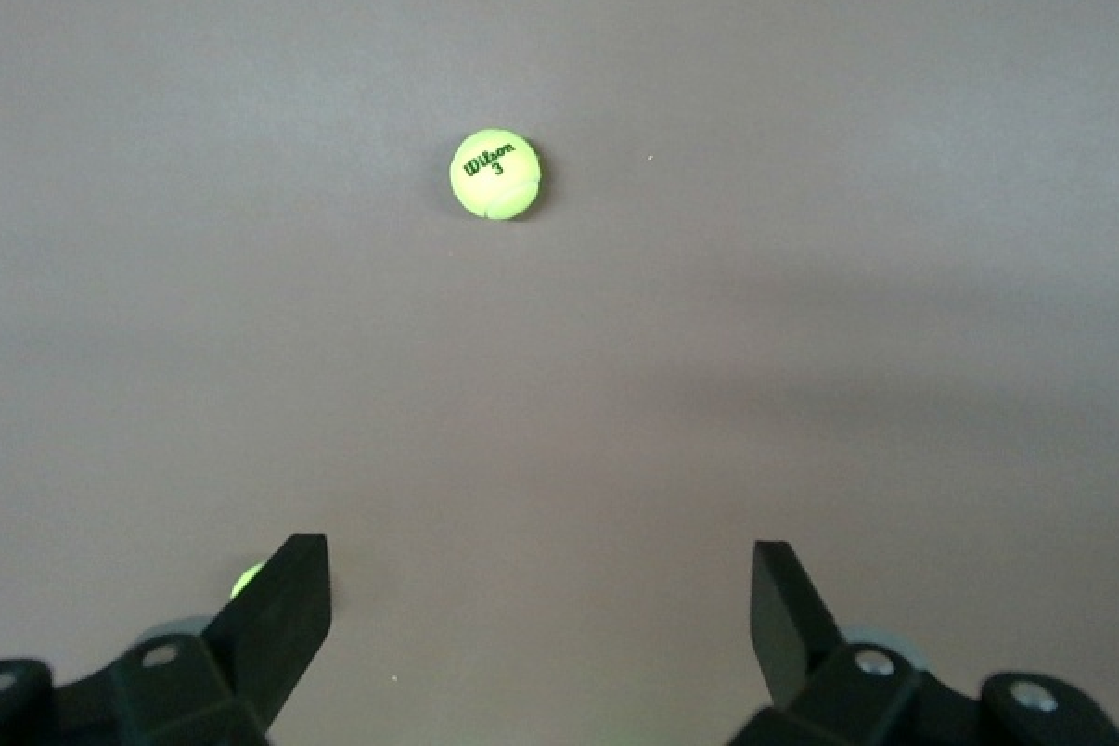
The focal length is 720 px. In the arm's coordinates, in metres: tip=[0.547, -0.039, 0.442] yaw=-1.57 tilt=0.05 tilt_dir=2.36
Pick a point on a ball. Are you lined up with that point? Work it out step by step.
Ball: pixel (496, 166)
Where the gripper would land: (594, 316)
Offset right in the image ≈ -0.069 m
Offset up in the image ≈ 0.122 m
Image right, in the arm's axes = (cos(yaw), sin(yaw)) = (cos(-1.57), sin(-1.57)) = (0.001, -1.000)
Image up, in the arm's axes = (-sin(yaw), cos(yaw)) = (1.000, 0.001)
Move = offset right * image right + offset up * image up = -0.069 * (0.001, -1.000) + 0.122 * (1.000, 0.001) = (0.122, 0.069) m
New position = tip + move = (0.547, -0.039) + (0.122, 0.069) = (0.669, 0.030) m
Length of the move = sqrt(0.122^2 + 0.069^2) = 0.140 m
Lined up (within 0.02 m)? 0.140 >= 0.02, so no
